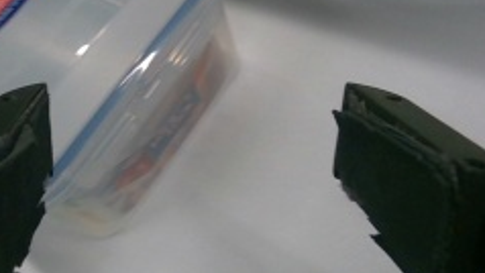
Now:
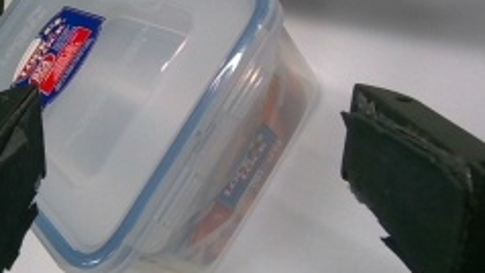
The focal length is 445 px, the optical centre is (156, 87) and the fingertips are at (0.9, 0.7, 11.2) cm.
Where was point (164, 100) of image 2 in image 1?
[108, 50]
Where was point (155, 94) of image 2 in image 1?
[99, 44]
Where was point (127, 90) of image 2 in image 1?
[68, 38]
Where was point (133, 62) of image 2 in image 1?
[76, 12]
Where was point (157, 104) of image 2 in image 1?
[102, 53]
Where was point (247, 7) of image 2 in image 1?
out of view
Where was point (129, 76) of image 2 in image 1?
[72, 24]
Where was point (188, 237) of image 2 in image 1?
[114, 182]
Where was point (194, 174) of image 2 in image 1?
[133, 119]
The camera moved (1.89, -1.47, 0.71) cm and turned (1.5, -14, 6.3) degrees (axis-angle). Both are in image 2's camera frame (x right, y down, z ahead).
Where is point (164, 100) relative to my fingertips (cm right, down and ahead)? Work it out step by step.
In image 1: (108, 50)
Lens distortion: small
Corrected for the turn = (108, 50) rotated by (-1.5, 14, -6.3) degrees = (214, 61)
Parallax in x = 214 - 164 = 50 px
Pixels from centre = 214 - 156 = 58 px
Depth = (focal length * move right - pixels from centre * move ahead) / parallax = (445 * 1.89 - 58 * 0.71) / 50 = (841.05 - 41.18) / 50 = 799.87 / 50 = 16.0 cm
Right of the camera = (x - centre x) * depth / focal length = (164 - 156) * 16.0 / 445 = 0.3 cm
Down from the camera = (y - centre y) * depth / focal length = (100 - 87) * 16.0 / 445 = 0.5 cm
From the fingertips = (right, down, depth) - fingertips = (0.3, 0.5, 16.0) - (0.9, 0.7, 11.2) = (-0.6, -0.2, 4.8) cm
Between the fingers? no
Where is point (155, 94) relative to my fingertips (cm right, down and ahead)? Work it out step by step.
In image 1: (99, 44)
Lens distortion: small
Corrected for the turn = (99, 44) rotated by (-1.5, 14, -6.3) degrees = (204, 56)
Parallax in x = 204 - 155 = 49 px
Pixels from centre = 204 - 156 = 48 px
Depth = (focal length * move right - pixels from centre * move ahead) / parallax = (445 * 1.89 - 48 * 0.71) / 49 = (841.05 - 34.08) / 49 = 806.97 / 49 = 16.5 cm
Right of the camera = (x - centre x) * depth / focal length = (155 - 156) * 16.5 / 445 = 0.0 cm
Down from the camera = (y - centre y) * depth / focal length = (94 - 87) * 16.5 / 445 = 0.3 cm
From the fingertips = (right, down, depth) - fingertips = (0.0, 0.3, 16.5) - (0.9, 0.7, 11.2) = (-0.9, -0.4, 5.3) cm
Between the fingers? no
